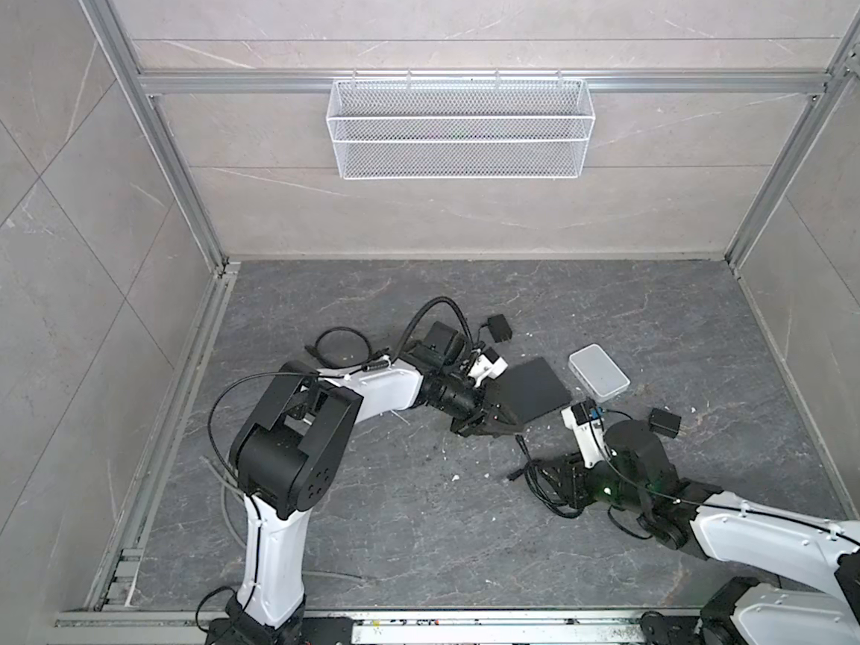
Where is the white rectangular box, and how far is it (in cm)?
(603, 378), 101.1 cm
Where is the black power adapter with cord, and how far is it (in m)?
(500, 328), 1.098 m
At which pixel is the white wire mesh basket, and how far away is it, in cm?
(541, 134), 90.9 cm
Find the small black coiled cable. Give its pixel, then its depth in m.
(313, 349), 1.062 m
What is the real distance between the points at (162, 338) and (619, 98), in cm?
96.8
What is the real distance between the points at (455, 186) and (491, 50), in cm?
28.7
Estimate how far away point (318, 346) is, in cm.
106.7
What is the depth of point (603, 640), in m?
0.760
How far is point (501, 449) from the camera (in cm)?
94.2
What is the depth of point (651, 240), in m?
1.240
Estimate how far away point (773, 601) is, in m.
0.604
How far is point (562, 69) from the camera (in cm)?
93.8
